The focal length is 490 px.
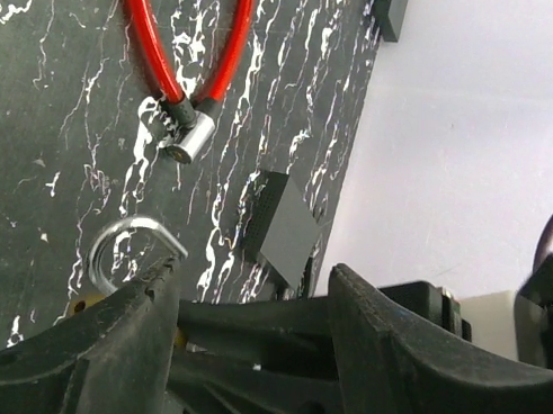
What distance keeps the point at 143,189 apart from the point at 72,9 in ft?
0.467

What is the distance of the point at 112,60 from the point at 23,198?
0.363 ft

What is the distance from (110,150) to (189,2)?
0.456ft

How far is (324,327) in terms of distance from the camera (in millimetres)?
186

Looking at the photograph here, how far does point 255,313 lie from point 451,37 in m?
0.821

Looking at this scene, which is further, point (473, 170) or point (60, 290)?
point (473, 170)

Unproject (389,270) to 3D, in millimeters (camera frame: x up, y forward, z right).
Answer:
(-109, 837, 191)

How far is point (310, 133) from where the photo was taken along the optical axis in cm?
67.1

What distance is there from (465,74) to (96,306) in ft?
2.837

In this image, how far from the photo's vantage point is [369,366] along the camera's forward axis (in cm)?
9.9

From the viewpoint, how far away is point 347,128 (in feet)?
2.687

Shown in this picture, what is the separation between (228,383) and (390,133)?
0.760 metres

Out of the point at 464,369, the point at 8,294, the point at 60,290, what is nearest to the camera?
the point at 464,369

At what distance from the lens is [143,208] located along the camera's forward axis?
1.276ft

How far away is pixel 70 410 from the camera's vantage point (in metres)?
0.067

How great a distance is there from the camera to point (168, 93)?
36.7cm

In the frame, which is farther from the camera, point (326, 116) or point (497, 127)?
point (497, 127)

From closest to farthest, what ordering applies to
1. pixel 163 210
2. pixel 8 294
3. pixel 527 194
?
pixel 8 294, pixel 163 210, pixel 527 194

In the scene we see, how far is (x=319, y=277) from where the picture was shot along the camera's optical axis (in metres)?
0.859

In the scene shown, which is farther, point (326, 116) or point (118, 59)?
point (326, 116)

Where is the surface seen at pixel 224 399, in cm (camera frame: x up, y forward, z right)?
(-7.5, 18.7, -2.0)

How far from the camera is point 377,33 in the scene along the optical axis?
0.858 meters

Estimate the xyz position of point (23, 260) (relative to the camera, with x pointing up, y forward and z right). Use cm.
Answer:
(-3.3, 29.5, -15.7)
